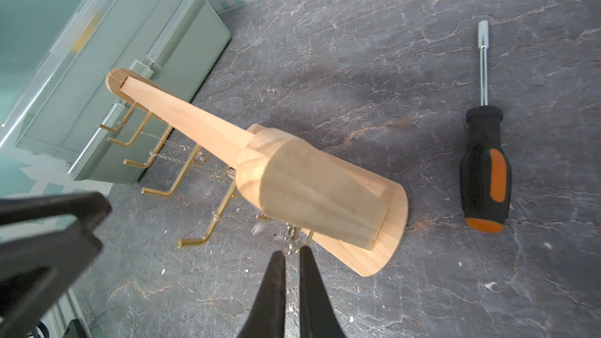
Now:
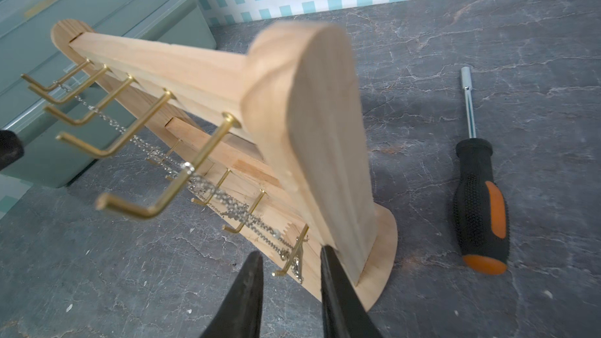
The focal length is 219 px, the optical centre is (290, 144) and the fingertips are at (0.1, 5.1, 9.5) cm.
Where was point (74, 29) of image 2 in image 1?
[121, 76]
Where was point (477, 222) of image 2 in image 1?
[478, 189]
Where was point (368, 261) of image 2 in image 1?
[381, 229]
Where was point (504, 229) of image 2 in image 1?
[504, 194]
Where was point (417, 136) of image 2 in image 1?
[429, 106]
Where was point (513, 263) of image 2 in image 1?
[517, 220]
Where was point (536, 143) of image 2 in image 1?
[556, 99]
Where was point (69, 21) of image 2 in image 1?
[116, 72]
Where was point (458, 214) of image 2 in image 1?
[462, 182]
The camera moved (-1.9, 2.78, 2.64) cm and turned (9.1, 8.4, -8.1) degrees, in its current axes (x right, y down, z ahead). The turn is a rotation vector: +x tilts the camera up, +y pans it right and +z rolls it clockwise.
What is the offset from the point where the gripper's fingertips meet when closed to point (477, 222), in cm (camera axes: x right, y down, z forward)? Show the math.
In image 1: (478, 189)
Lens distortion: small
Without the rotation = (478, 189) rotated by (-9.1, -8.4, 8.1) degrees = (426, 243)
Disparity in x = 426 - 477 = -51 px
Pixels from centre = 426 - 290 = 136 px
Depth = (focal length * move right - pixels from centre * move ahead) / disparity = (219 * (-1.9) - 136 * 2.64) / (-51) = (-416.1 - 359.04) / (-51) = -775.14 / (-51) = 15.2 cm
Right of the camera ~ 13.1 cm
Down from the camera ~ 5.1 cm
From the fingertips = (right, down, depth) - fingertips = (13.1, 5.1, 15.2) - (0.1, 5.1, 9.5) = (13.0, 0.0, 5.7) cm
Between the fingers? no
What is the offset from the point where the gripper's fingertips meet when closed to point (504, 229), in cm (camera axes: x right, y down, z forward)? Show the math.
In image 1: (504, 194)
Lens distortion: small
Without the rotation = (504, 194) rotated by (-9.1, -8.4, 8.1) degrees = (448, 250)
Disparity in x = 448 - 504 = -56 px
Pixels from centre = 448 - 290 = 158 px
Depth = (focal length * move right - pixels from centre * move ahead) / disparity = (219 * (-1.9) - 158 * 2.64) / (-56) = (-416.1 - 417.12) / (-56) = -833.22 / (-56) = 14.9 cm
Right of the camera ~ 14.6 cm
Down from the camera ~ 5.4 cm
From the fingertips = (right, down, depth) - fingertips = (14.6, 5.4, 14.9) - (0.1, 5.1, 9.5) = (14.5, 0.3, 5.4) cm
Between the fingers? no
